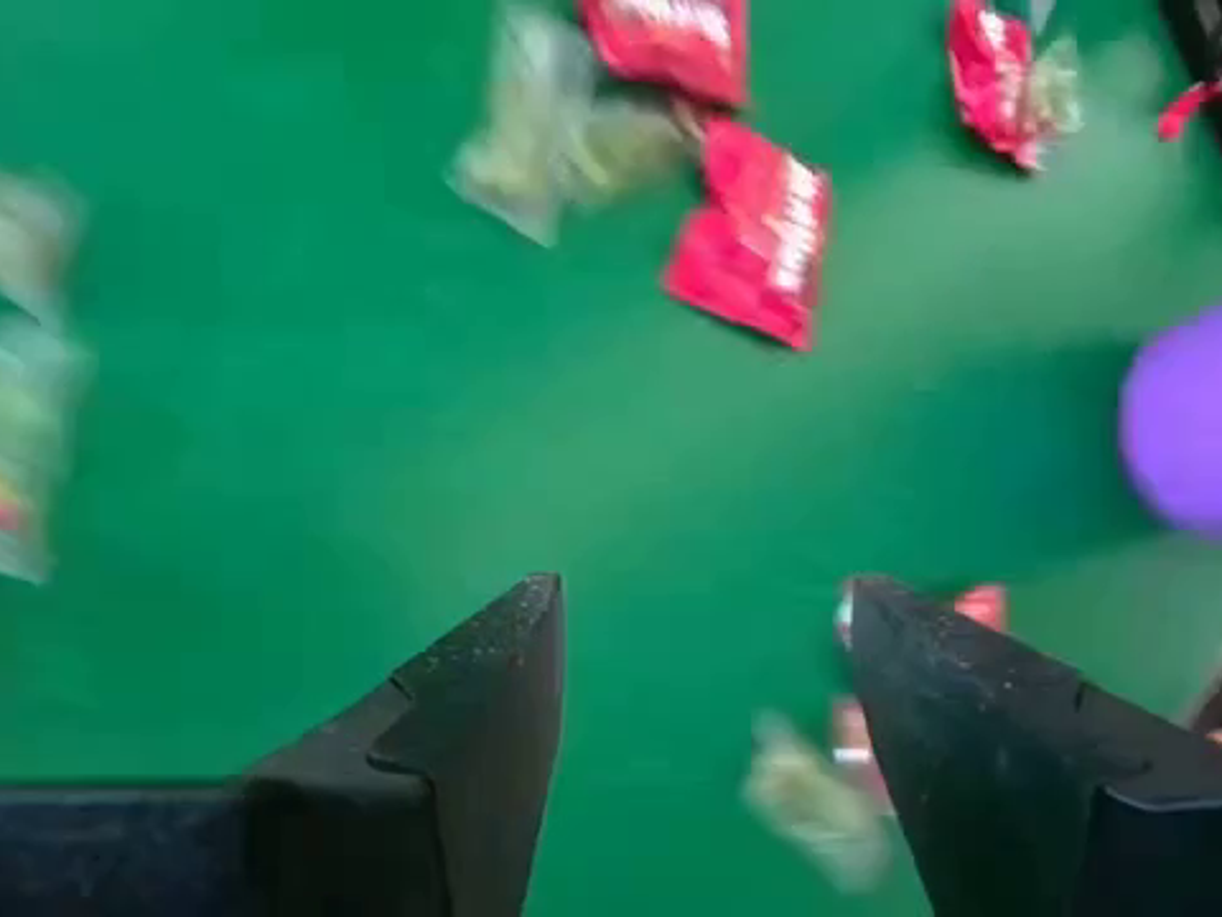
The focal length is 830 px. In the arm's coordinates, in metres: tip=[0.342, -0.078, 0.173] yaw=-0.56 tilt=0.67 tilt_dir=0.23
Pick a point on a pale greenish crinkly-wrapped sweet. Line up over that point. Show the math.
Pale greenish crinkly-wrapped sweet: at (507, 177)
Where the gripper would land: (397, 579)
Error right in the picture ≈ 0.034 m
Error up in the picture ≈ 0.140 m
Picture right, in the arm's axes = (cos(yaw), sin(yaw)) = (cos(-0.56), sin(-0.56)) = (0.847, -0.531)
Picture up, in the arm's axes = (-sin(yaw), cos(yaw)) = (0.531, 0.847)
Move = error right × picture right + error up × picture up = 0.034 × (0.847, -0.531) + 0.140 × (0.531, 0.847) = (0.103, 0.101) m
Target = tip + move = (0.342, -0.078) + (0.103, 0.101) = (0.445, 0.023) m
Distance to move = √(0.103² + 0.101²) = 0.144 m
Lined up to begin with (within 0.02 m)? 0.144 ≥ 0.02, so no
